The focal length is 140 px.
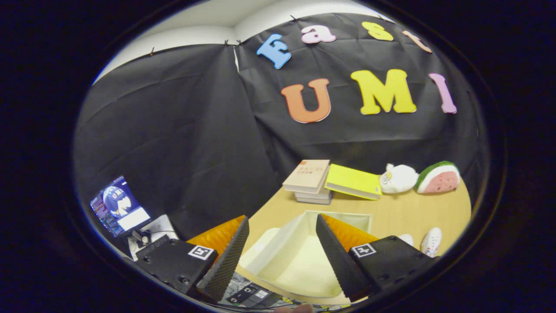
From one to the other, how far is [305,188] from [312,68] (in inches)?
31.30

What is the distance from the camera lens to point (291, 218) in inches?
21.94

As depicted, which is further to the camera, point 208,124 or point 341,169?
point 208,124

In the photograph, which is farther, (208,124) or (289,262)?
(208,124)

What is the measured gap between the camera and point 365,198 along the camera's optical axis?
0.522m

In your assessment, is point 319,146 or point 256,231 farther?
point 319,146

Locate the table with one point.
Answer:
(408,213)

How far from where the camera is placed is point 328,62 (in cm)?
59.9

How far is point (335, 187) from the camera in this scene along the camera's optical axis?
1.822 feet

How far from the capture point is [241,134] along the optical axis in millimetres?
933

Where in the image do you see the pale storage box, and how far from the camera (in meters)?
(300, 256), 0.333 meters

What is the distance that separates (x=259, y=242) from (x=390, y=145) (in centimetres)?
87.6

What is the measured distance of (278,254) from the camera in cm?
26.7

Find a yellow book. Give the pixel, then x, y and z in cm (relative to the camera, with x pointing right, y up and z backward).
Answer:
[352, 181], at (31.5, -11.3, -56.2)

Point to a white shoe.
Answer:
(432, 241)

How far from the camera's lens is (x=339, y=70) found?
0.597 metres

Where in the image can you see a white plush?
(397, 178)

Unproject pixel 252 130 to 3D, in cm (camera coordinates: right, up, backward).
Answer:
(-22.0, 24.8, -99.3)

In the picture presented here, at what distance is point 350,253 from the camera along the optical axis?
0.063 metres

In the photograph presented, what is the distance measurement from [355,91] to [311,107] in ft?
1.007

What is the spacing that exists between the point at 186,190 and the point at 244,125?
633mm

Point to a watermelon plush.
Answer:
[438, 178]

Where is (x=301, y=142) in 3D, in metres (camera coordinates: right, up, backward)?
(0.133, 0.132, -0.944)
